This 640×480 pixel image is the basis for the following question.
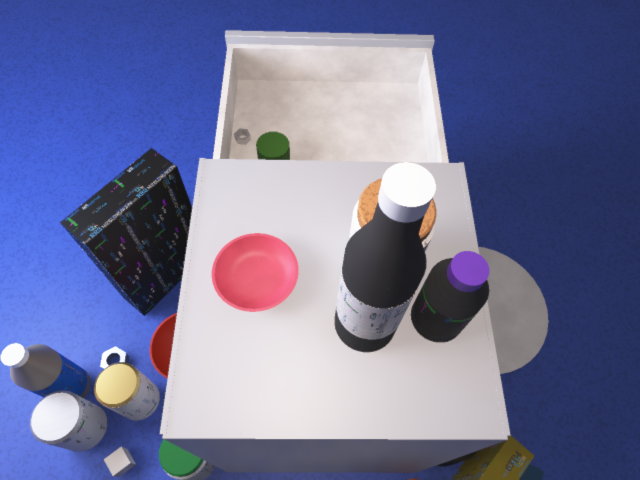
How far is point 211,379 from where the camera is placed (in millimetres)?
453

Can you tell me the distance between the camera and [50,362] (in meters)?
0.723

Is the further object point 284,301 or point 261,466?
point 261,466

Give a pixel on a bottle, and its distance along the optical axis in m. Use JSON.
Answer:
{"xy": [451, 296], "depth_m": 0.402}

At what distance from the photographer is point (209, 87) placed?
1183 mm

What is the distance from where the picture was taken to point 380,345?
45.7 cm

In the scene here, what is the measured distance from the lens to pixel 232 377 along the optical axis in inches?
17.89

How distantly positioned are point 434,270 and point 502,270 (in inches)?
23.51

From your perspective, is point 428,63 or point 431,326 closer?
point 431,326

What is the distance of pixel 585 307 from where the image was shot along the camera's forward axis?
940mm

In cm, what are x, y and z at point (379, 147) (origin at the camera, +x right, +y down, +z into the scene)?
(8.2, -12.7, 68.6)

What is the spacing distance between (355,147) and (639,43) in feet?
3.493

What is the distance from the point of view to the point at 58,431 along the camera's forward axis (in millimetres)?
709

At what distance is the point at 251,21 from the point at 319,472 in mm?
1080

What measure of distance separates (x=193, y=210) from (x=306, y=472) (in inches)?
19.15

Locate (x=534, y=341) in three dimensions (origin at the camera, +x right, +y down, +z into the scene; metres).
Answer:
(0.382, 0.181, 0.891)

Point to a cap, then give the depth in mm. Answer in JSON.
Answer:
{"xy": [273, 146], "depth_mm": 646}

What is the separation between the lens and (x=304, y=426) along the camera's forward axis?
43.6 centimetres

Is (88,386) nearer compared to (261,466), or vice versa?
(261,466)
